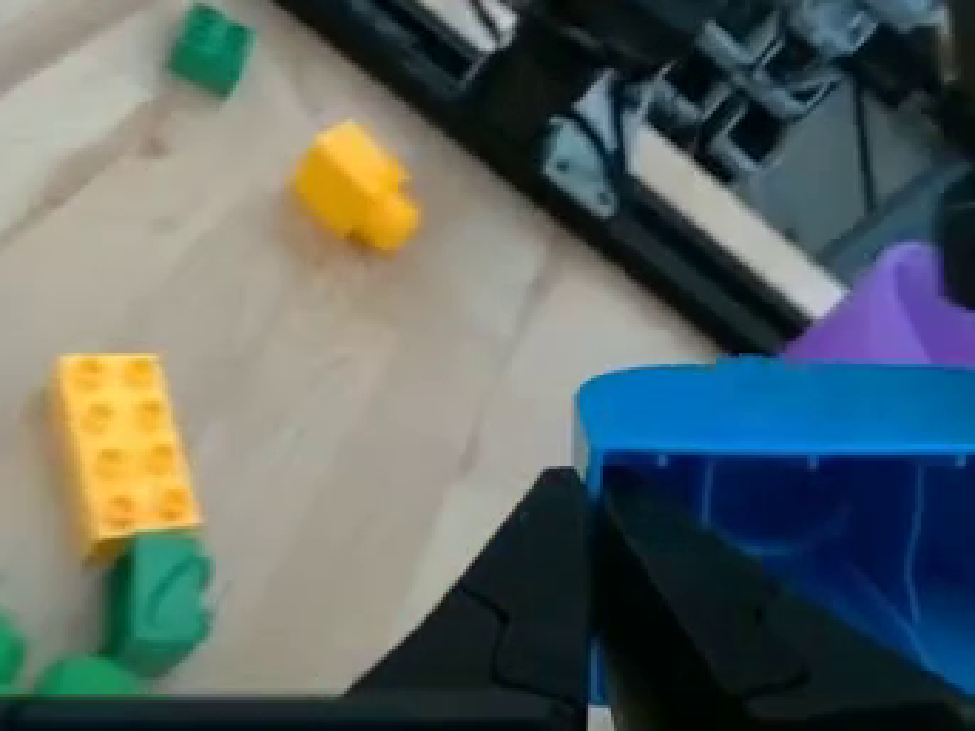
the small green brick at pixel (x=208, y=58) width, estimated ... 2.9 centimetres.
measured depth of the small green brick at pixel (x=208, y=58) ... 41.9 centimetres.
